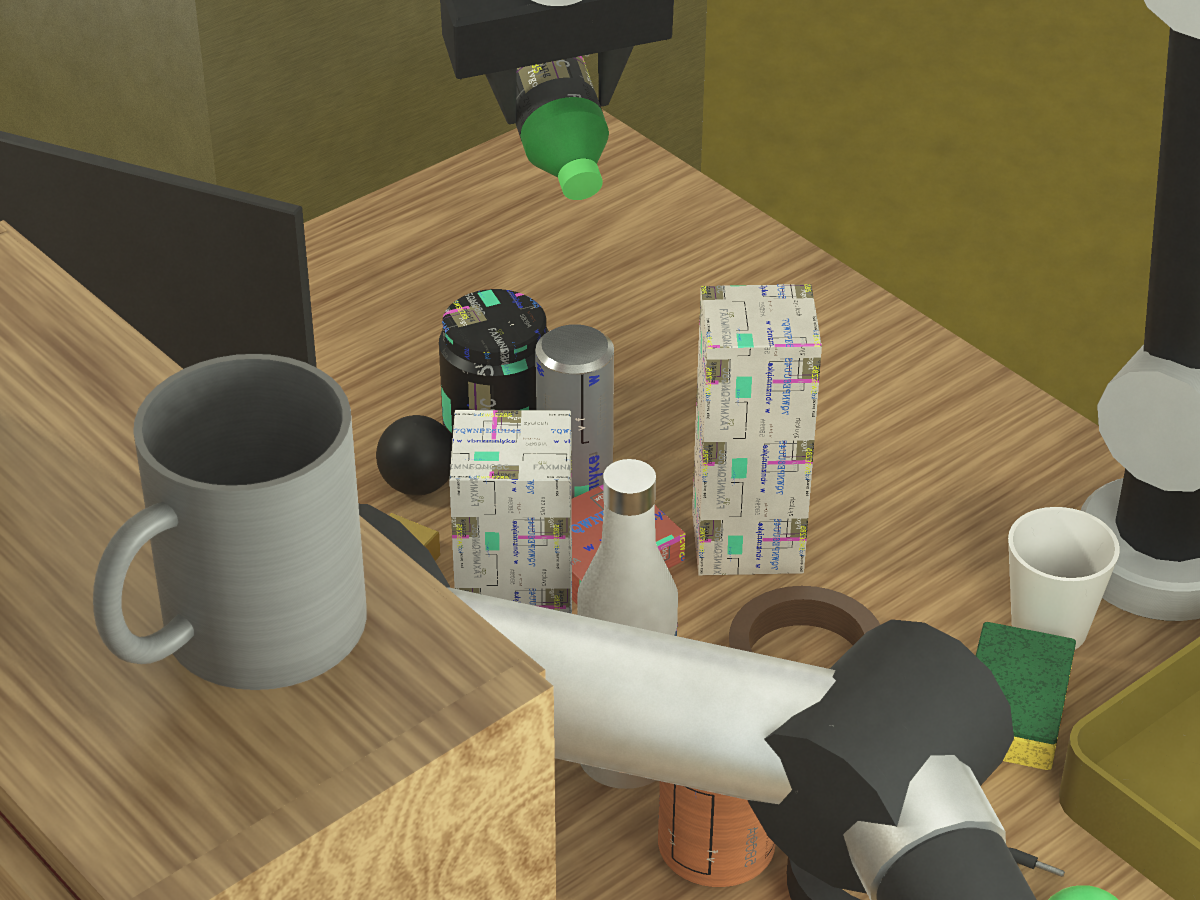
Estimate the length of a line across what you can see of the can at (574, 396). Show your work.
True size ~ 12.4 cm
Endpoints: (574, 324), (574, 497)
Size in pixels = 497 - 324 = 173 px
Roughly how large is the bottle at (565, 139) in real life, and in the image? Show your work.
True size ~ 10.5 cm
Endpoints: (541, 65), (585, 198)
Size in pixels = sqrt((585 - 541)**2 + (198 - 65)**2) = 140 px
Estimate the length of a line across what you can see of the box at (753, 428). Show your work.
True size ~ 7.8 cm
Endpoints: (695, 427), (814, 431)
Size in pixels = sqrt((814 - 695)**2 + (431 - 427)**2) = 119 px
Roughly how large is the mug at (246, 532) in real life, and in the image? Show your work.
True size ~ 12.4 cm
Endpoints: (209, 681), (290, 358)
Size in pixels = sqrt((290 - 209)**2 + (681 - 358)**2) = 333 px
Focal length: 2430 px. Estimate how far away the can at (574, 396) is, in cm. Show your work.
Distance from the camera = focal length * true size / size in pixels = 2430 * 12.4 / 173 = 174.2 cm
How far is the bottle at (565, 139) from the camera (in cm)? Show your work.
Distance from the camera = focal length * true size / size in pixels = 2430 * 10.5 / 140 = 182.2 cm
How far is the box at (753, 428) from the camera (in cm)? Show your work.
Distance from the camera = focal length * true size / size in pixels = 2430 * 7.8 / 119 = 159.3 cm
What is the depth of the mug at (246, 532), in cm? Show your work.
Distance from the camera = focal length * true size / size in pixels = 2430 * 12.4 / 333 = 90.5 cm
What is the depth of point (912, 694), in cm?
118.4
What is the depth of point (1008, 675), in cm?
154.9
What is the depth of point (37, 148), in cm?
124.8
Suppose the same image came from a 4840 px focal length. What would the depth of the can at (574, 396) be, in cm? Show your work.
Distance from the camera = focal length * true size / size in pixels = 4840 * 12.4 / 173 = 346.9 cm
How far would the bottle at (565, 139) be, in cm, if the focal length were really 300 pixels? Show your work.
Distance from the camera = focal length * true size / size in pixels = 300 * 10.5 / 140 = 22.5 cm
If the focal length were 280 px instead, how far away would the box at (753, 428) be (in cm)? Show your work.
Distance from the camera = focal length * true size / size in pixels = 280 * 7.8 / 119 = 18.4 cm
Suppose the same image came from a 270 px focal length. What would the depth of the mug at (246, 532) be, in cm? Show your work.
Distance from the camera = focal length * true size / size in pixels = 270 * 12.4 / 333 = 10.1 cm
